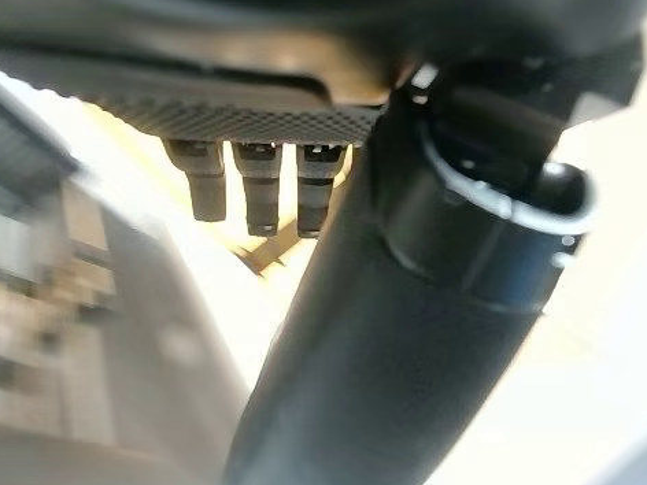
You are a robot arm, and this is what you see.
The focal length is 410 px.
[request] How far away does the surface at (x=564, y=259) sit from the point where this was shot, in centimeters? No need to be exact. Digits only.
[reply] 5
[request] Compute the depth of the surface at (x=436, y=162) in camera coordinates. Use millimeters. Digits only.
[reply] 51
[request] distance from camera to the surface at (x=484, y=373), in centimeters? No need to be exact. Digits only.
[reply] 6
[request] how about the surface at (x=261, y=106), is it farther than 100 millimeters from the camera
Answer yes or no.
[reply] No
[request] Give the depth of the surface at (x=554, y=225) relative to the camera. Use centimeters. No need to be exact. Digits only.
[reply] 5
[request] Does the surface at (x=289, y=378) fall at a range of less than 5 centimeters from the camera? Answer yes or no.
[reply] No
